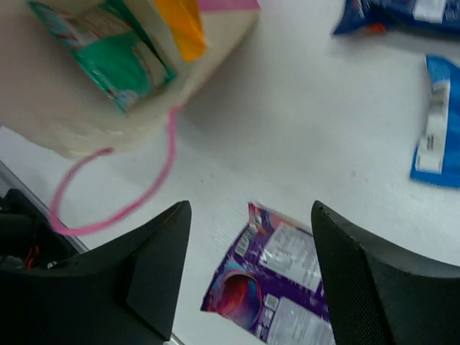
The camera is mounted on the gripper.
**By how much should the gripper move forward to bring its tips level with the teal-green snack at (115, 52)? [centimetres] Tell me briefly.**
22.7 cm more.

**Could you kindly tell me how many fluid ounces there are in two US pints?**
32 US fluid ounces

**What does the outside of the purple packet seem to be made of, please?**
It seems to be made of thin, flexible plastic or foil.

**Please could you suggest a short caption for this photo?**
Colourful packets on a white surface beside an open bag

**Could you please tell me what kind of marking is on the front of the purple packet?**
White printed panels and a reddish round picture

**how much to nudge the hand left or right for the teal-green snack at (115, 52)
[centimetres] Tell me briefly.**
Roughly 15.0 cm to the left for the teal-green snack at (115, 52).

